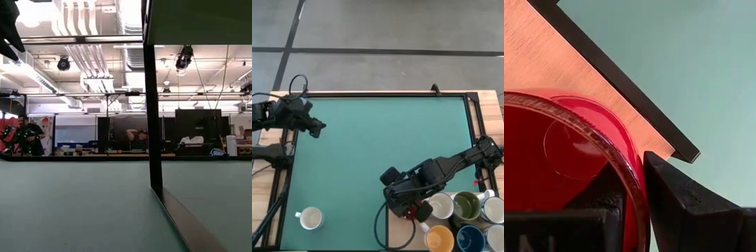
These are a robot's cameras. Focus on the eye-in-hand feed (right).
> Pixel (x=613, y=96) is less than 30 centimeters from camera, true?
yes
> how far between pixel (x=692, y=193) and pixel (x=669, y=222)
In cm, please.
That's roughly 1.2 centimeters.
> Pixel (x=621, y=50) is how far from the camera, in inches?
Pixel (x=621, y=50) sits about 13.0 inches away.
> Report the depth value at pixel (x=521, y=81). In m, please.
Depth: 0.166 meters.
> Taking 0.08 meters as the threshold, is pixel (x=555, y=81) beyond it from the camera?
yes
